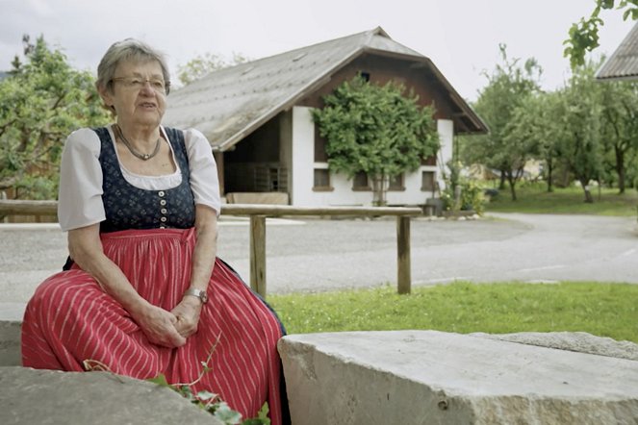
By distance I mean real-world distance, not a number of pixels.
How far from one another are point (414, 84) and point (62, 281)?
68.2ft

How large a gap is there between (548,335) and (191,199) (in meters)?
1.49

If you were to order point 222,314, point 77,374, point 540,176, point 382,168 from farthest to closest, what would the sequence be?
point 540,176 > point 382,168 > point 222,314 > point 77,374

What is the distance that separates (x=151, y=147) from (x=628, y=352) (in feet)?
6.22

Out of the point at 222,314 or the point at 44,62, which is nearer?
the point at 222,314

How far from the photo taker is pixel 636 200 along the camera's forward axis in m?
30.6

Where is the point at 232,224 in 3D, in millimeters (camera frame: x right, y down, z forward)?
(-1940, 269, 15508)

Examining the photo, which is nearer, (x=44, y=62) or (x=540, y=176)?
(x=44, y=62)

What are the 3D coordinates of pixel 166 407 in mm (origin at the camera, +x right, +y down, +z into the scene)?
(-354, 454, 1613)

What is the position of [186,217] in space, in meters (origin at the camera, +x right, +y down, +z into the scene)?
(-0.48, 0.02, 2.51)

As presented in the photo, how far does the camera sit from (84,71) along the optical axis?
44.7ft

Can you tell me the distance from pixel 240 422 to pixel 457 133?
2275cm

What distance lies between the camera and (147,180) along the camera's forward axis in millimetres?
2439

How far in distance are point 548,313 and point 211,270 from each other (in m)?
3.62

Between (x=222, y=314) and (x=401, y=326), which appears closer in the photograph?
(x=222, y=314)

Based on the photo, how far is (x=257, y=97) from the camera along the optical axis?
20.7m

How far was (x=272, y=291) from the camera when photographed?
6926 mm

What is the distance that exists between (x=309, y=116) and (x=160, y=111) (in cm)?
1754

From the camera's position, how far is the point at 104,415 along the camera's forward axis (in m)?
1.56

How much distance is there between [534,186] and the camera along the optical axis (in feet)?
130

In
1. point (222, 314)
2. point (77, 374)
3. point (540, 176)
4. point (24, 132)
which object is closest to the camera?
point (77, 374)

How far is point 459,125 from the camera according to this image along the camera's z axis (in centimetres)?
2389

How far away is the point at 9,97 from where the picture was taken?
12734mm
